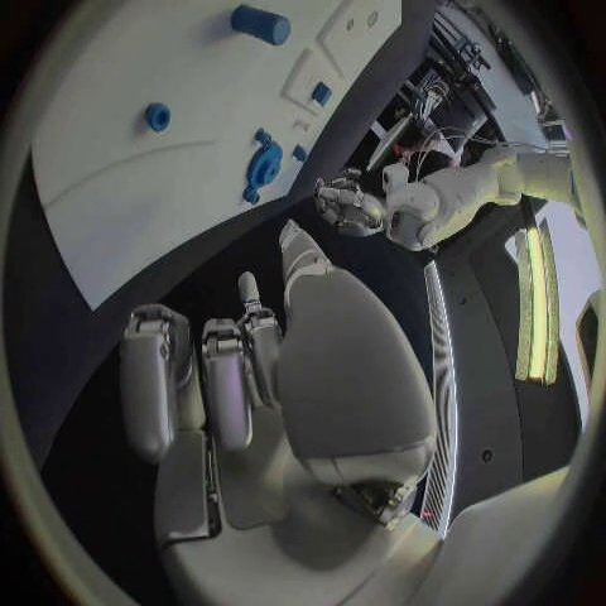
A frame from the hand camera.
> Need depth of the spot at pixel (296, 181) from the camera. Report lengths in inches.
roughly 14.9 in
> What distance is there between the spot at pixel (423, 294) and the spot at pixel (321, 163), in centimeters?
roughly 207.8 cm
